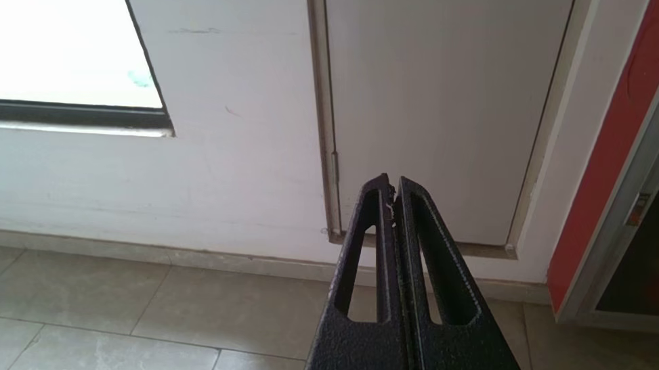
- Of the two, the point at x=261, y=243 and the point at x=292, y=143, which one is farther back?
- The point at x=261, y=243
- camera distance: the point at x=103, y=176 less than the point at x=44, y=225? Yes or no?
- Yes
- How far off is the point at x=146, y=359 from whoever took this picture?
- 1.29 m
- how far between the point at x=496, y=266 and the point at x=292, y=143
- 0.69 m
